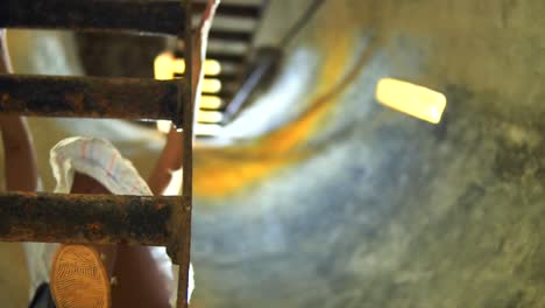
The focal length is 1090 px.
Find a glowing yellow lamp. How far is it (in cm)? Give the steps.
Position in the image: (411, 99)
Endpoints: (376, 86), (444, 110)
Size in the image = sqrt((444 - 376)^2 + (110 - 86)^2) = 72 px
Physical size ≈ 27.0 cm
Distance from the camera = focal length * physical size / size in the image = 1090 * 27.0 / 72 = 408.8 cm
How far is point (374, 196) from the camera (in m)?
4.289
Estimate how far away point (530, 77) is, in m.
3.412
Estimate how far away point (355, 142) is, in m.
4.576
